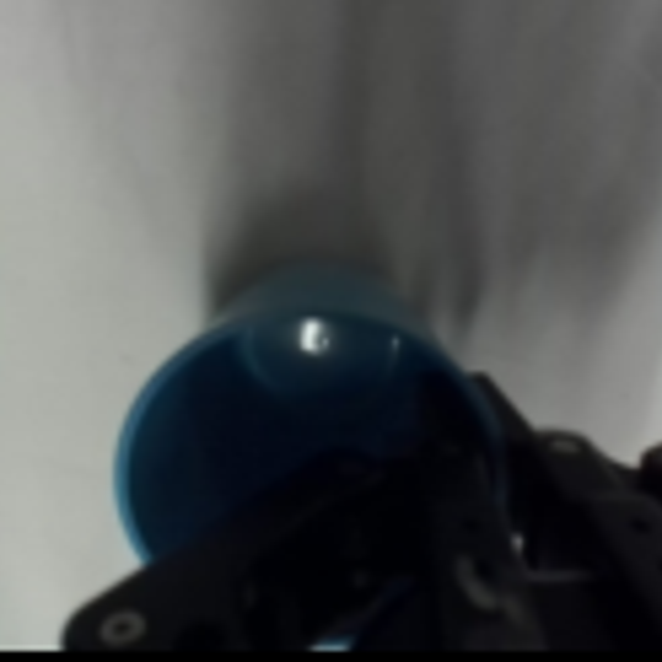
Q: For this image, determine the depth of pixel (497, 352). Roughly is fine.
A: Somewhere near 21 cm.
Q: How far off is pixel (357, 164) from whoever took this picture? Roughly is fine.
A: Estimated at 19 cm.
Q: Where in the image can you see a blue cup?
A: (298, 422)
